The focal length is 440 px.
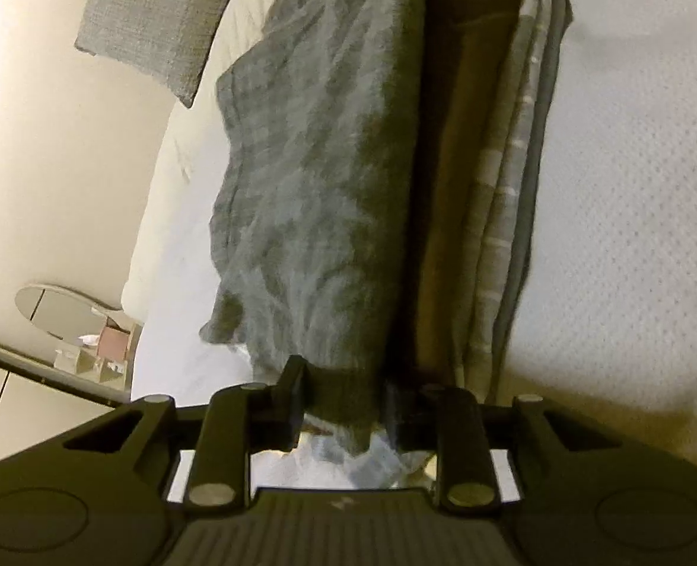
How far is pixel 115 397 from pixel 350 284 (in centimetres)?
230.7

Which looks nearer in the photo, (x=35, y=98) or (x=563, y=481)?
(x=563, y=481)

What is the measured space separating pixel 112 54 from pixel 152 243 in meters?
0.518

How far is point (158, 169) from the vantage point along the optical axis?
96.5cm

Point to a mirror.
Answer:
(47,310)

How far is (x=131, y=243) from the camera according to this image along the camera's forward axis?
4.299 feet

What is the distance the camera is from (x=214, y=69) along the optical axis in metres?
0.735

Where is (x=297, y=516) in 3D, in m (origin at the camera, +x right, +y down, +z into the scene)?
(-0.007, 0.034, 0.057)

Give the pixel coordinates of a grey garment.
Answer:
(314, 191)

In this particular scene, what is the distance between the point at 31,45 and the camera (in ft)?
2.669

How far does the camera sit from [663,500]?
0.161ft

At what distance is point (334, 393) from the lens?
0.390 ft

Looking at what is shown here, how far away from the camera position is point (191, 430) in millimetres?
88

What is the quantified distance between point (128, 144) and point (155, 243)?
29.1cm

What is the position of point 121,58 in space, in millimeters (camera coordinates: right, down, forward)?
(-485, -473, 760)

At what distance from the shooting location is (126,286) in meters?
1.329

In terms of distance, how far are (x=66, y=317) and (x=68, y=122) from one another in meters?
0.944

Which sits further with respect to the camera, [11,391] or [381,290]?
[11,391]

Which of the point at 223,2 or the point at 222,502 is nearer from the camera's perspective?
the point at 222,502
